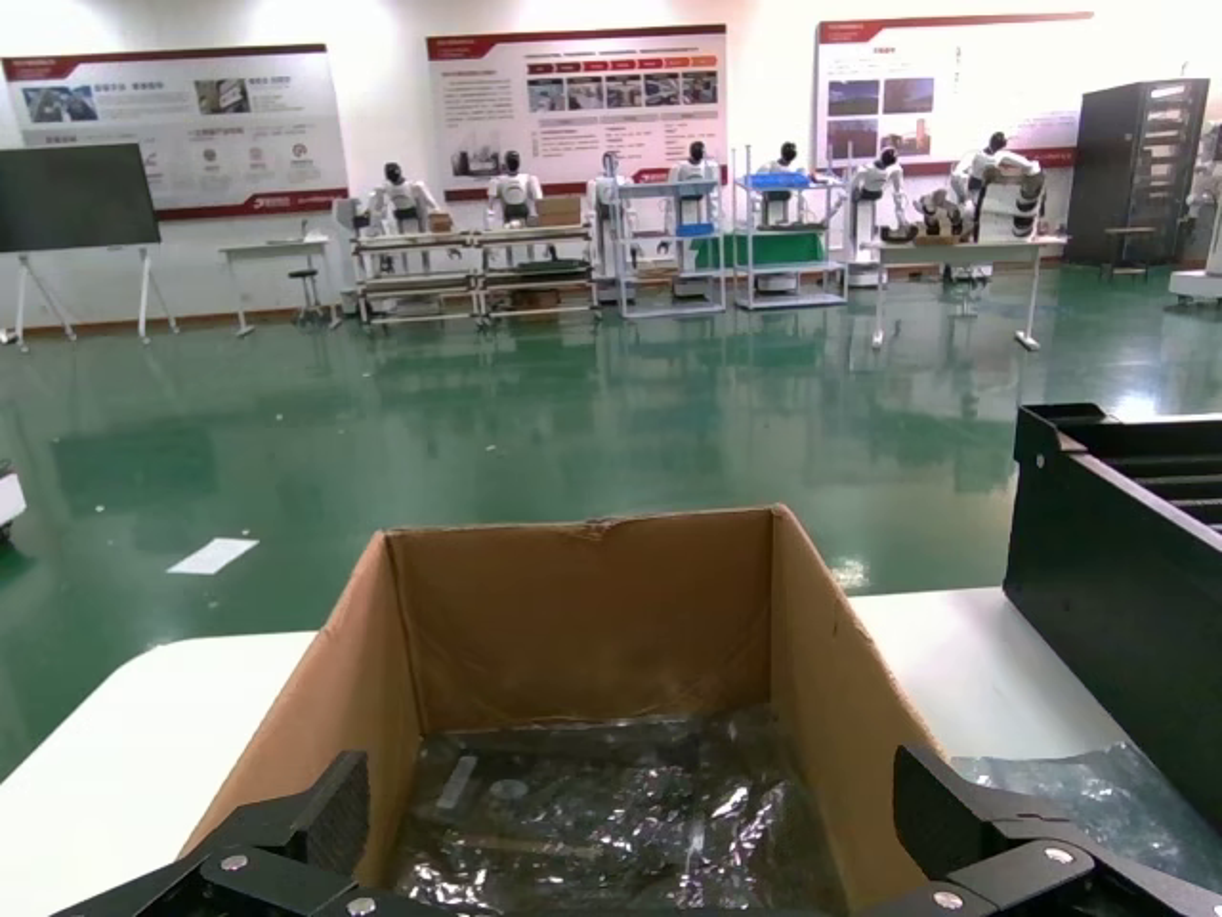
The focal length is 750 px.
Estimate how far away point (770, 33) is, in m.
6.120
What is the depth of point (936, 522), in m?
2.532
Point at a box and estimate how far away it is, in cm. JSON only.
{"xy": [701, 612], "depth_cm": 46.1}
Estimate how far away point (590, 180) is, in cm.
642.2
